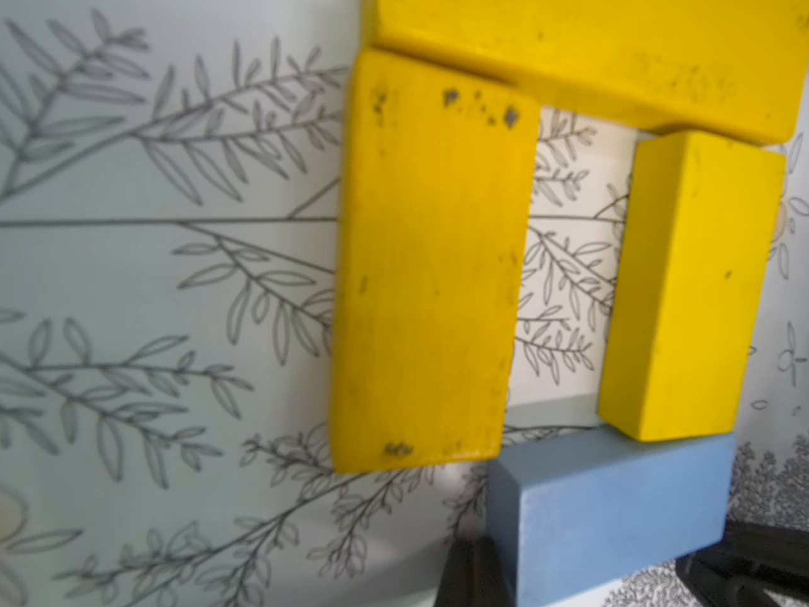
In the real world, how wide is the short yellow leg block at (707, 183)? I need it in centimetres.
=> 3.2 centimetres
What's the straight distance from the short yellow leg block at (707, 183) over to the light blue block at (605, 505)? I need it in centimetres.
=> 6.4 centimetres
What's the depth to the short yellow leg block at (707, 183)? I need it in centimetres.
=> 8.5 centimetres
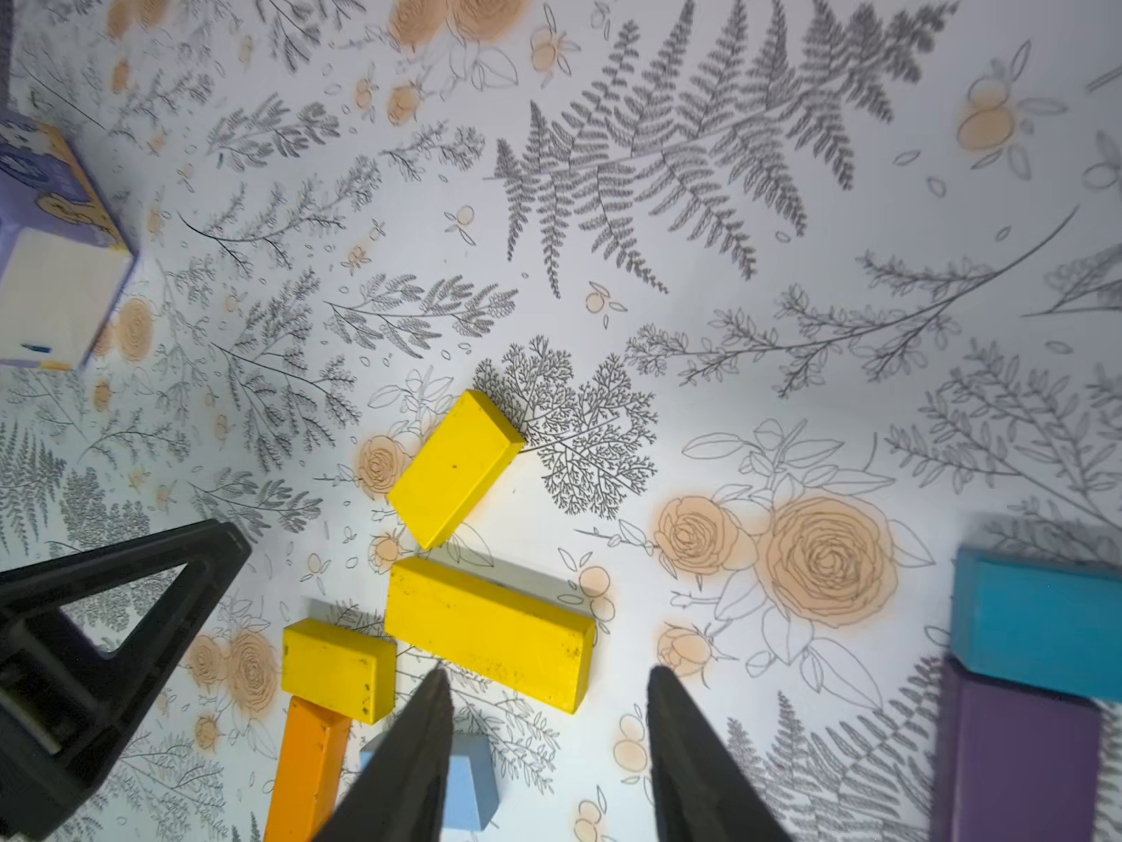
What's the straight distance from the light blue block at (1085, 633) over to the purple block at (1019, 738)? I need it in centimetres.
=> 3.0 centimetres
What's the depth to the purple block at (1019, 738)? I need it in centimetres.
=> 12.2 centimetres
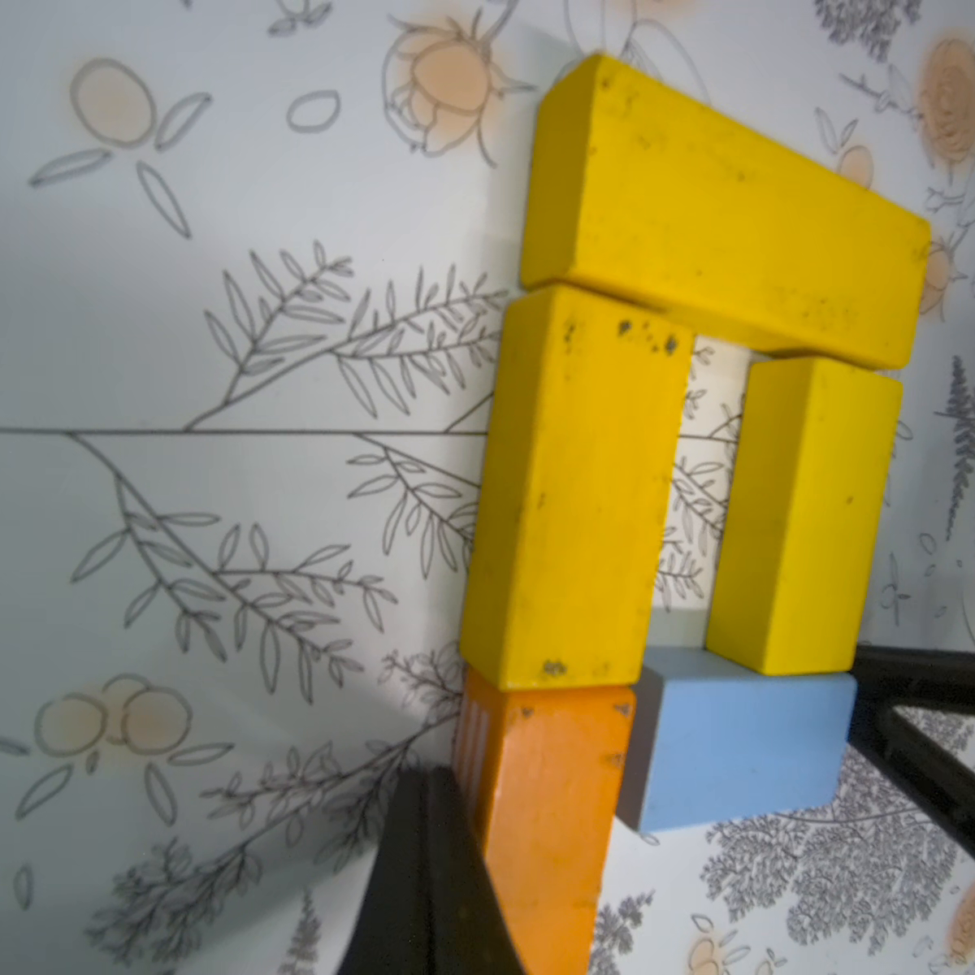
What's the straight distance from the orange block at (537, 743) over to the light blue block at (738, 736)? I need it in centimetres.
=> 4.8 centimetres
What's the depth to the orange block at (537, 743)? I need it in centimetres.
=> 8.8 centimetres
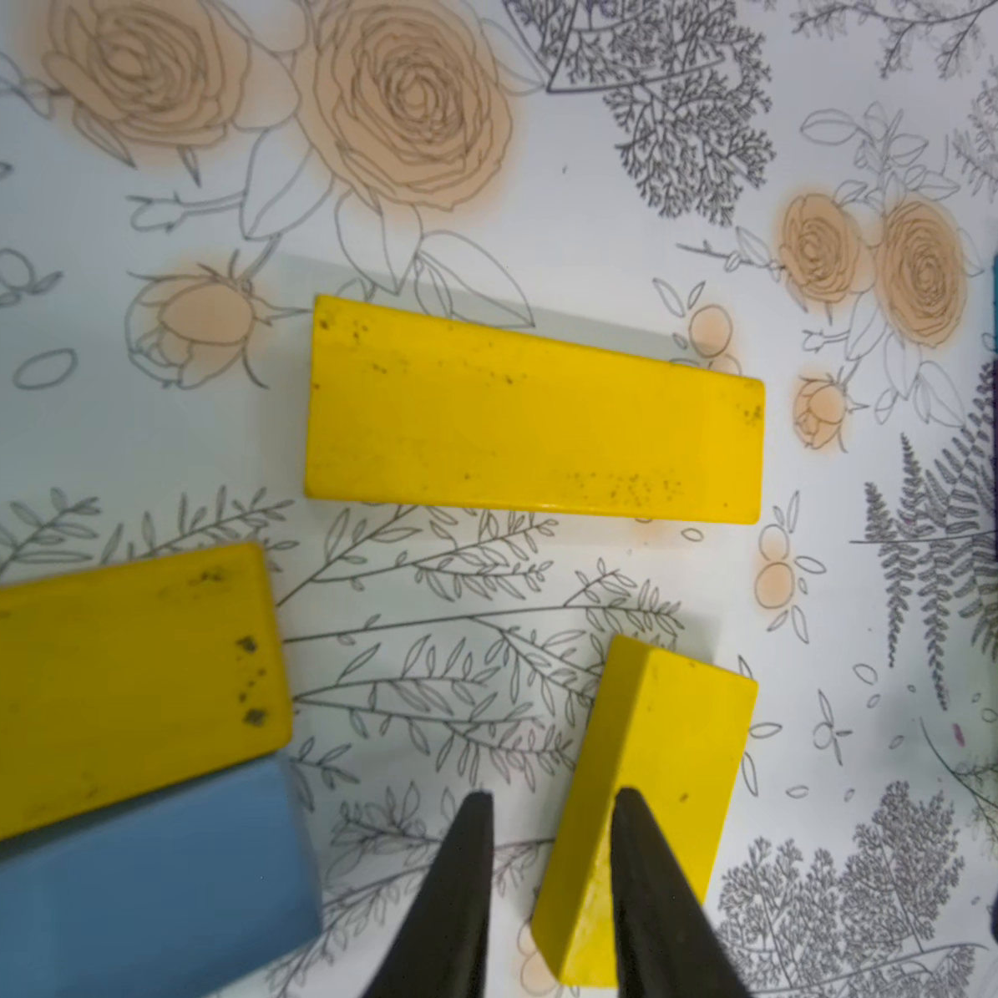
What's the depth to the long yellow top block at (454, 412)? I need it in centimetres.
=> 9.4 centimetres
